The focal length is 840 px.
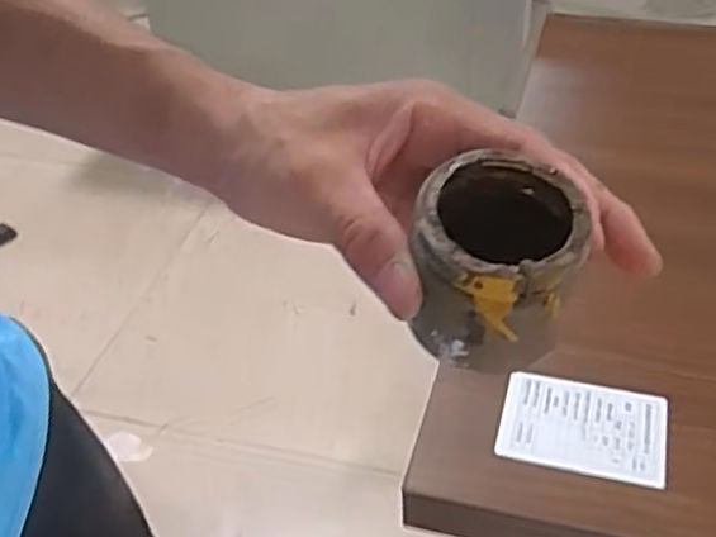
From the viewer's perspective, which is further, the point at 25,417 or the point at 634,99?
the point at 634,99

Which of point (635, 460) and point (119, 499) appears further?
point (119, 499)

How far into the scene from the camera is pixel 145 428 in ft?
5.57

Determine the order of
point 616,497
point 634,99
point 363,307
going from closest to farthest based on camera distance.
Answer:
1. point 616,497
2. point 634,99
3. point 363,307

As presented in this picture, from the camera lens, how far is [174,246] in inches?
83.20

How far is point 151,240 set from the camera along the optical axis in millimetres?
2134

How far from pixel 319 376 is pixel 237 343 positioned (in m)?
0.23

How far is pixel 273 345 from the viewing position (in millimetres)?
1875

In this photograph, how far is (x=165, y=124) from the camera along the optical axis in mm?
345

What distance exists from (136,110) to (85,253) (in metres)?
1.87

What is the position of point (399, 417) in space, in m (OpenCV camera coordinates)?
(0.083, 0.296, 1.669)

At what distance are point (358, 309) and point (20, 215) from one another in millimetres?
935

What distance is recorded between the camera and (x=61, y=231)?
216.4 centimetres

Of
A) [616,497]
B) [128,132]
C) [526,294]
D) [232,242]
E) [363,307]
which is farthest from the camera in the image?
[232,242]

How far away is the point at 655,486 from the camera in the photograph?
20.41 inches

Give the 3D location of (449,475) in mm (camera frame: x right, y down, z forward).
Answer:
(58, 131, 532)

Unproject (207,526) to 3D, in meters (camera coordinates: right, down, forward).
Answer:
(-0.272, 0.466, 1.523)

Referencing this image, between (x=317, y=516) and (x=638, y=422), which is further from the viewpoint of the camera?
(x=317, y=516)

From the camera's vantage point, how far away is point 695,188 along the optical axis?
30.12 inches

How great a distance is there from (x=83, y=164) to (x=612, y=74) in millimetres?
1679

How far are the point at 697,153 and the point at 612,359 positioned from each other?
11.56 inches

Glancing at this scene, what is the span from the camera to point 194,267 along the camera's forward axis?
2061mm

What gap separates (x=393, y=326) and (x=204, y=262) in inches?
20.09
